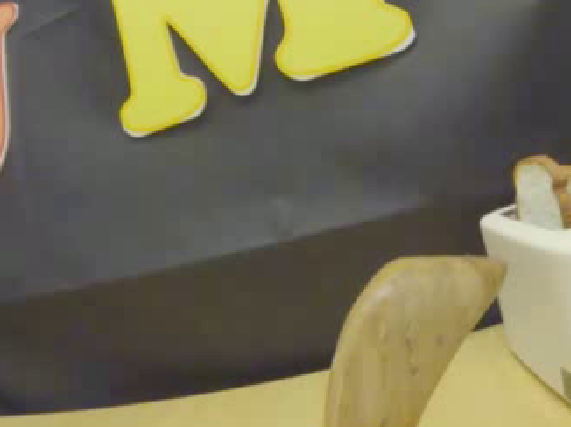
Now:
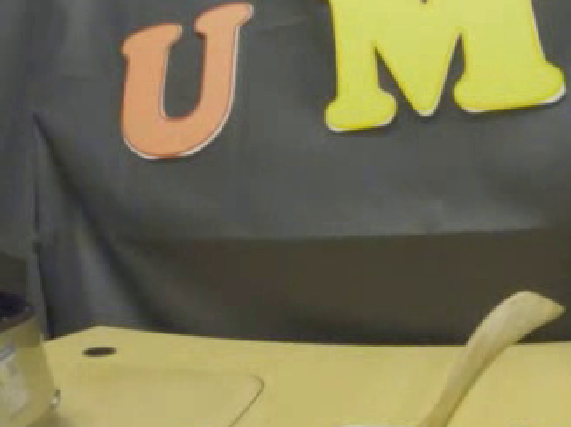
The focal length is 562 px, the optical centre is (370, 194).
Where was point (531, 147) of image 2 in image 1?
[385, 111]
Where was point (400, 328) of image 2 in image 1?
[274, 359]
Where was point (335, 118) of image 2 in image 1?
[133, 119]
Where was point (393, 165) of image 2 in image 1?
[217, 164]
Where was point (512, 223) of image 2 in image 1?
[382, 207]
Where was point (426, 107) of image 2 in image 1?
[244, 85]
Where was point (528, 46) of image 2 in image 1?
out of view
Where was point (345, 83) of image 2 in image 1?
[139, 73]
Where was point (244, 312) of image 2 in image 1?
[89, 376]
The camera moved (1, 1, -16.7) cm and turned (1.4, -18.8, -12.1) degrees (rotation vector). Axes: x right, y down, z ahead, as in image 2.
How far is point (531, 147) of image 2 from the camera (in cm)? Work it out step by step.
In image 1: (385, 111)
Lens distortion: too large to triangulate
Depth by eye ≈ 71.1 cm
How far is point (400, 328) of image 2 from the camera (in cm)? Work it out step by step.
In image 1: (274, 359)
Lens distortion: too large to triangulate
Depth by eye ≈ 82.3 cm
